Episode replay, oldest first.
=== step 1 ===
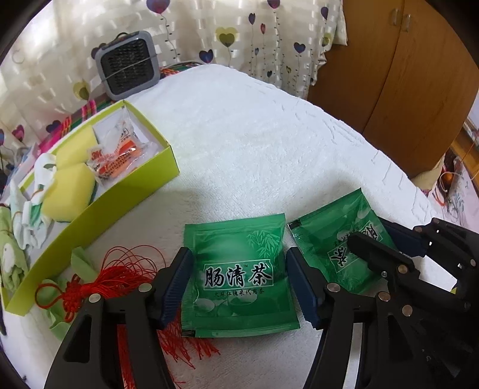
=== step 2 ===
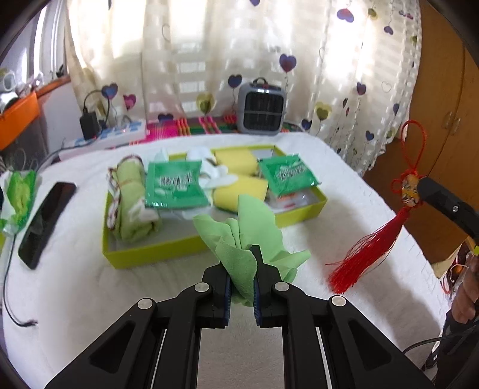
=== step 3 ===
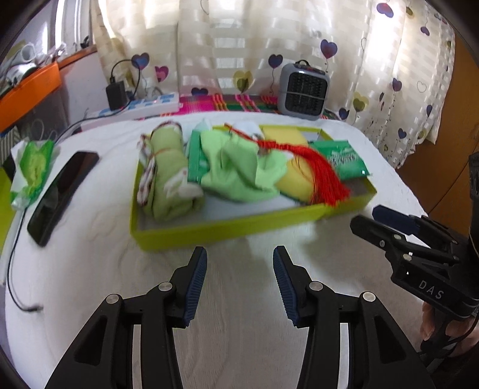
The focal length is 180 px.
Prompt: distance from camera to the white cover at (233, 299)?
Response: 13.7 cm

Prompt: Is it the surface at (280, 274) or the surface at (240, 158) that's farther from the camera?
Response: The surface at (240, 158)

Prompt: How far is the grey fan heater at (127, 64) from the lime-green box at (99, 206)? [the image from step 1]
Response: 29.9 cm

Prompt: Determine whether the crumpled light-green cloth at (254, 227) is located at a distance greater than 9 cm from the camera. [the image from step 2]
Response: Yes

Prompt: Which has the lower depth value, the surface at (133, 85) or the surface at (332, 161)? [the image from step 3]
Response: The surface at (332, 161)

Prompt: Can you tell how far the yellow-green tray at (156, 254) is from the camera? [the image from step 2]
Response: 16.2 cm

